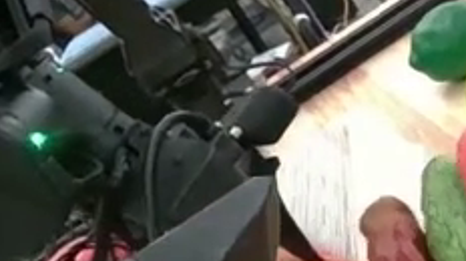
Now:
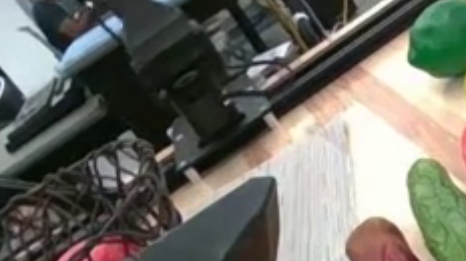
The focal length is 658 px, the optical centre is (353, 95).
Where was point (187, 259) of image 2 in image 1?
on the gripper
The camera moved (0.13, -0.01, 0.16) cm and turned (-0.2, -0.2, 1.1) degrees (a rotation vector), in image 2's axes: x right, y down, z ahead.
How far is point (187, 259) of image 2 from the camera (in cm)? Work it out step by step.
Same point in image 1: it moves with the camera, so can't triangulate
Depth ≈ 7.5 cm
